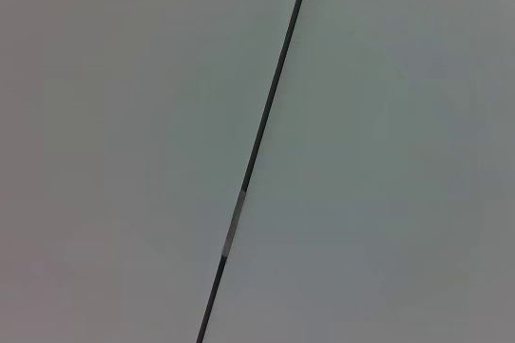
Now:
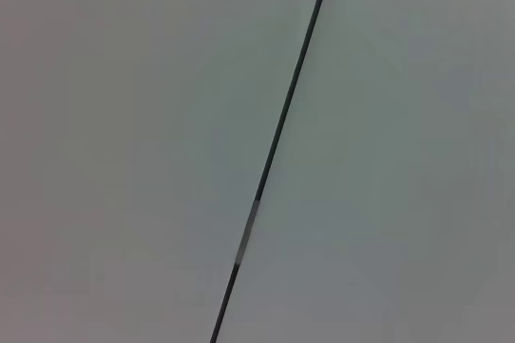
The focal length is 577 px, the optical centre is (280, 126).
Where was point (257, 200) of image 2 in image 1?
[243, 191]
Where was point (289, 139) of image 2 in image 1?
[274, 130]
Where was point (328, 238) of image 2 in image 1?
[315, 229]
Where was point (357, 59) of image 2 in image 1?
[342, 48]
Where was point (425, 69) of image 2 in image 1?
[410, 57]
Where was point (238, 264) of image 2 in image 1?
[225, 256]
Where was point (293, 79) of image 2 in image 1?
[277, 70]
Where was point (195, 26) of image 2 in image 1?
[176, 17]
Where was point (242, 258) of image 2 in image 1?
[230, 250]
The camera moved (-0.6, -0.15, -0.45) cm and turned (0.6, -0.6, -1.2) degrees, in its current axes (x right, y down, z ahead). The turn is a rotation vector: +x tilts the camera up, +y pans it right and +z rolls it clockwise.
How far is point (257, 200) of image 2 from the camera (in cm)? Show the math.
In image 1: (243, 191)
Lens distortion: small
Corrected for the turn = (243, 191) rotated by (-0.6, 0.6, 1.2) degrees = (248, 196)
Disparity in x = 248 - 257 = -9 px, too small to triangulate
Depth ≈ 38.5 cm
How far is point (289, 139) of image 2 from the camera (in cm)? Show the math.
In image 1: (274, 130)
Lens distortion: small
Corrected for the turn = (274, 130) rotated by (-0.6, 0.6, 1.2) degrees = (280, 136)
Disparity in x = 280 - 289 = -9 px, too small to triangulate
Depth ≈ 38.6 cm
